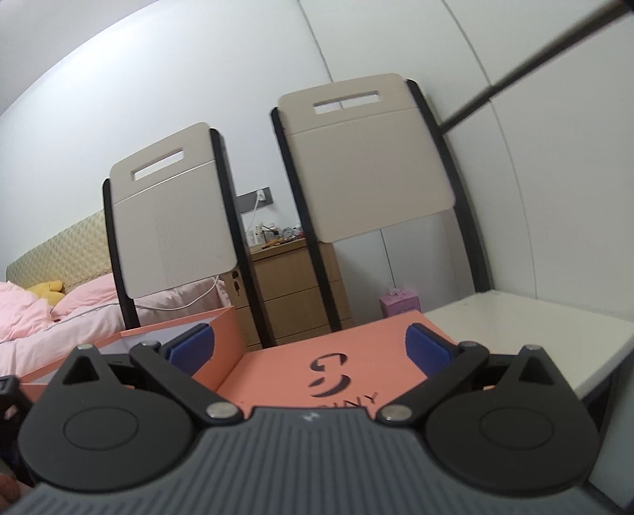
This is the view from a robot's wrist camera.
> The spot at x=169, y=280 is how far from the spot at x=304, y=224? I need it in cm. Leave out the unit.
30.7
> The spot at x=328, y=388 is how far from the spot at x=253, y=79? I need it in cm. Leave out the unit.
159.4
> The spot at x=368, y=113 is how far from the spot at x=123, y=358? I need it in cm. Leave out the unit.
61.4
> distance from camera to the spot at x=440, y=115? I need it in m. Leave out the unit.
0.552
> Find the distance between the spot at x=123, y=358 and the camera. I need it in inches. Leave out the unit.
3.1
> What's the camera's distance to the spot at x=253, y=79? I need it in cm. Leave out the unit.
139.8
